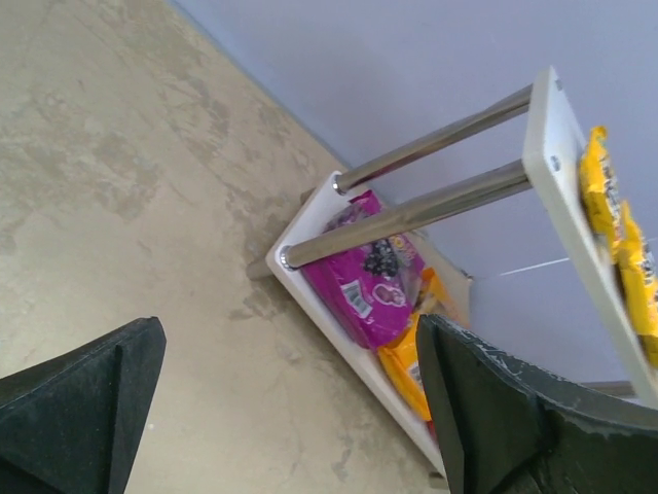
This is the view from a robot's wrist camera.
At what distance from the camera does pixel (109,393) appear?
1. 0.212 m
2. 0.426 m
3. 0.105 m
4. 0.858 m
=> 3
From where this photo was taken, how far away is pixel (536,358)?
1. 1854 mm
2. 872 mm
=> 2
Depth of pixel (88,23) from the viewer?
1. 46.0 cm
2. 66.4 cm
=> 1
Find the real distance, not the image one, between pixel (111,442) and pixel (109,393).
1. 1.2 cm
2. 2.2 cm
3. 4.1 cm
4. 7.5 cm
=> 1
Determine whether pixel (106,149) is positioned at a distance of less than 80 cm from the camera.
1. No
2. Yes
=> 2
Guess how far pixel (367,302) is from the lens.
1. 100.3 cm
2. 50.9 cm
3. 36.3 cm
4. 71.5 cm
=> 2
